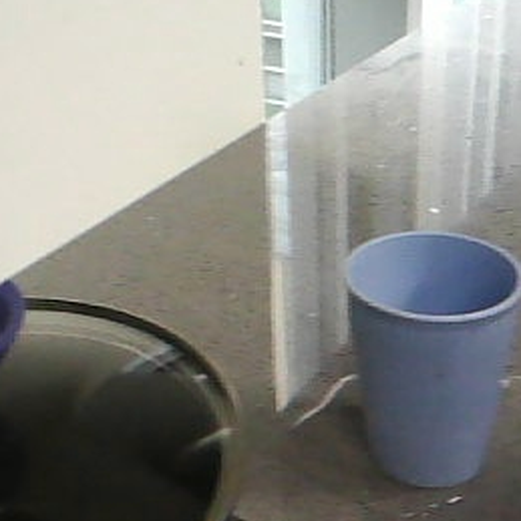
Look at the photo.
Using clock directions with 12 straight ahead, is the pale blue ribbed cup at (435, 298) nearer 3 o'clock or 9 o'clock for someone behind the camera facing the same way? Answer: 3 o'clock.
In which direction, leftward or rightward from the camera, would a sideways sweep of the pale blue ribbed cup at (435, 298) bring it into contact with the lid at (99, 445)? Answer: Leftward.
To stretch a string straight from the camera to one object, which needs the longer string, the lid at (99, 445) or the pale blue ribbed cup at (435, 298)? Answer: The pale blue ribbed cup.
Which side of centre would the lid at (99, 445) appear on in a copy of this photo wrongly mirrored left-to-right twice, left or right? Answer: Left.
